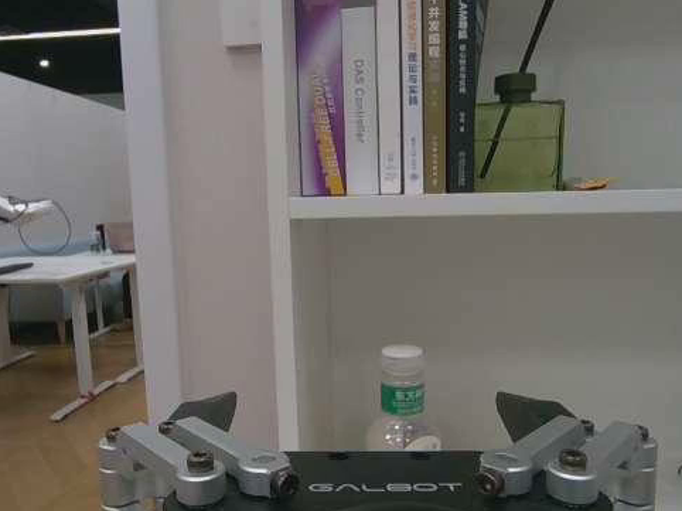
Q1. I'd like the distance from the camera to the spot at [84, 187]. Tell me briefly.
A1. 519.9 centimetres, roughly.

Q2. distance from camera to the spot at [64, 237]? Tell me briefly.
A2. Roughly 474.2 centimetres from the viewpoint.

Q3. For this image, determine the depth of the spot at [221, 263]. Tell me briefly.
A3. Approximately 74.0 centimetres.

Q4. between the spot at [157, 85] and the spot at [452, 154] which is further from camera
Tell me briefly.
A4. The spot at [157, 85] sits farther back.

